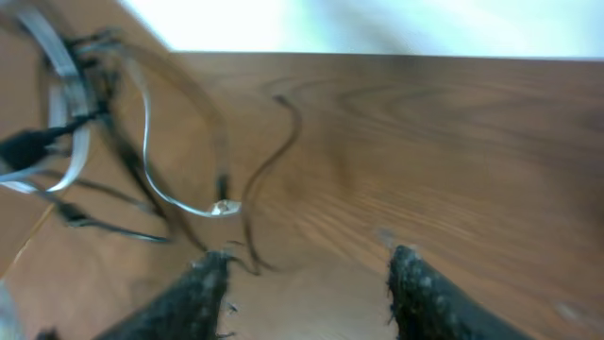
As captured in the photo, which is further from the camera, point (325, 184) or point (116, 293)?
point (116, 293)

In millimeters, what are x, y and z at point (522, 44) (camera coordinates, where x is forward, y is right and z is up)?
(408, 301, 166)

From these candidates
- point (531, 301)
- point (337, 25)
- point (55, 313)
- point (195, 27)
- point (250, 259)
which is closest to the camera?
point (531, 301)

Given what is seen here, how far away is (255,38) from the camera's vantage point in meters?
0.708

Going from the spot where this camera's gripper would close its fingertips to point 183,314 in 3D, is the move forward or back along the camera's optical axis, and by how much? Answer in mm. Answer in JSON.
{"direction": "back", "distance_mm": 28}

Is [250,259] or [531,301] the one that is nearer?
[531,301]

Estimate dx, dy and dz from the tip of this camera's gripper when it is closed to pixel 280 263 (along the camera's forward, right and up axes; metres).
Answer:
(0.351, -0.026, -0.104)

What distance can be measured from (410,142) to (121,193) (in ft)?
2.197

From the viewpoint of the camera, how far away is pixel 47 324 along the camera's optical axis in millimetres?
632

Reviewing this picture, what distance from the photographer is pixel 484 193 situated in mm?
364

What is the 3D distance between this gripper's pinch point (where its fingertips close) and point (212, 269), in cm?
2.6

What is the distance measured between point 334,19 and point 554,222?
437 millimetres

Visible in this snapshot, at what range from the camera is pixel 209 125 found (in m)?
0.702

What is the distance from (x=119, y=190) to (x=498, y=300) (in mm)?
785

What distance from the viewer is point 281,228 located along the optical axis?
0.475 metres

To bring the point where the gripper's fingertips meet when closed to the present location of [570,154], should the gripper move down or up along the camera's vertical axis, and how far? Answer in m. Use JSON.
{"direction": "up", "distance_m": 0.051}

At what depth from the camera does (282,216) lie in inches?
19.03

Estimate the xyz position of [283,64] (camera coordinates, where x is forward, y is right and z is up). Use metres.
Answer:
(0.678, -0.034, 0.230)

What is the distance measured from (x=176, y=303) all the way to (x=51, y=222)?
3.344 feet

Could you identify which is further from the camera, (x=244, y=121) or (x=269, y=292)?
(x=244, y=121)

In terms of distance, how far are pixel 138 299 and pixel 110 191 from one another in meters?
0.338

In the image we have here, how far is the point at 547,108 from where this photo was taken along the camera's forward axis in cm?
37.6

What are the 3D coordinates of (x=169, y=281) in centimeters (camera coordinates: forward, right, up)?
(53.1, -22.6, -19.8)

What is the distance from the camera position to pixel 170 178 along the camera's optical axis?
0.674 meters

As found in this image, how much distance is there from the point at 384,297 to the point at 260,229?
0.218 m

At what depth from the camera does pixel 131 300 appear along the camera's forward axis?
552mm

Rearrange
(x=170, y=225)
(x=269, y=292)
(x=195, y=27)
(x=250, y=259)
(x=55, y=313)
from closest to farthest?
1. (x=269, y=292)
2. (x=250, y=259)
3. (x=170, y=225)
4. (x=55, y=313)
5. (x=195, y=27)
